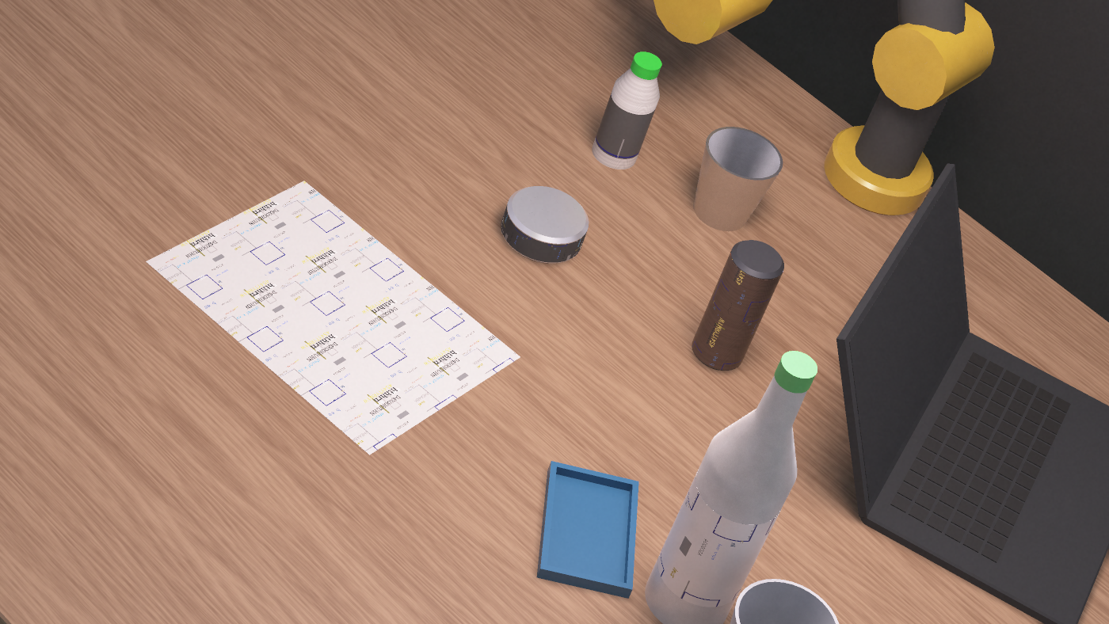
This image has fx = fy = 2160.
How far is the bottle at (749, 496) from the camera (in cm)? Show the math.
Real size ≈ 7.4 cm
Opposite edges: (698, 470), (779, 511)
Size in the image = √((779 - 698)² + (511 - 470)²) = 91 px
Distance = focal length × real size / size in the image = 2160 × 7.4 / 91 = 175.6 cm
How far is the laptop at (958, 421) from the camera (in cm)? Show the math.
Real size ≈ 36.4 cm
Opposite edges: (870, 284), (1081, 613)
Size in the image = √((1081 - 870)² + (613 - 284)²) = 391 px
Distance = focal length × real size / size in the image = 2160 × 36.4 / 391 = 201.1 cm
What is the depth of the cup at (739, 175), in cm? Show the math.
Real size ≈ 10.8 cm
Opposite edges: (729, 230), (749, 130)
Size in the image = √((749 - 729)² + (230 - 130)²) = 102 px
Distance = focal length × real size / size in the image = 2160 × 10.8 / 102 = 228.7 cm
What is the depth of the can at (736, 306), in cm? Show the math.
Real size ≈ 13.9 cm
Opposite edges: (709, 367), (765, 243)
Size in the image = √((765 - 709)² + (367 - 243)²) = 136 px
Distance = focal length × real size / size in the image = 2160 × 13.9 / 136 = 220.8 cm
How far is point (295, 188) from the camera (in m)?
2.154
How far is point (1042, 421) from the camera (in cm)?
217.5
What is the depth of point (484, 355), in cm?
205.2
